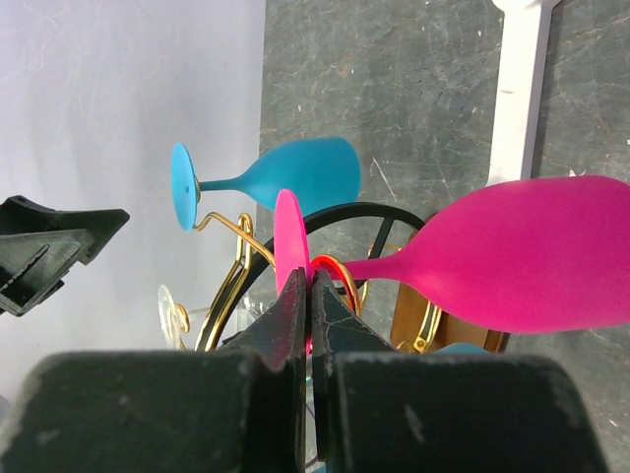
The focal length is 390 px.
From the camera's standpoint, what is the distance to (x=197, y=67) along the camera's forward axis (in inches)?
28.71

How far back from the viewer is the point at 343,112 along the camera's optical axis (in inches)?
21.36

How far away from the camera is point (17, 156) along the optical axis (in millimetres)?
623

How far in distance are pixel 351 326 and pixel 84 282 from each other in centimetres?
81.9

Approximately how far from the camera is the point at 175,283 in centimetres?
87.4

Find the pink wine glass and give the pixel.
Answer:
(522,251)

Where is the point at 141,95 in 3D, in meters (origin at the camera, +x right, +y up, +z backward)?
(-0.315, 0.259, -0.692)

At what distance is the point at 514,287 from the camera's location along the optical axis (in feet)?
0.516

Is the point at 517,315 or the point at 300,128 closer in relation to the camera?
the point at 517,315

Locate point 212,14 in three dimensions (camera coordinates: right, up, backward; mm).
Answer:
(-191, 415, -708)

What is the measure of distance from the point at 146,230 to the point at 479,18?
690 mm

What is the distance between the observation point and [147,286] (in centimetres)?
83.6

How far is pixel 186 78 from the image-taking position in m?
0.726

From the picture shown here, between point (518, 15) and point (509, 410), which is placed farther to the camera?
point (518, 15)

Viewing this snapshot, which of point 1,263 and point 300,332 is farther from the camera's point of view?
point 1,263

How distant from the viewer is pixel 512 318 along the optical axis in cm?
16.2

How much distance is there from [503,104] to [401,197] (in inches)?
6.57

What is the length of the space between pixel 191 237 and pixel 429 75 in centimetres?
62.2
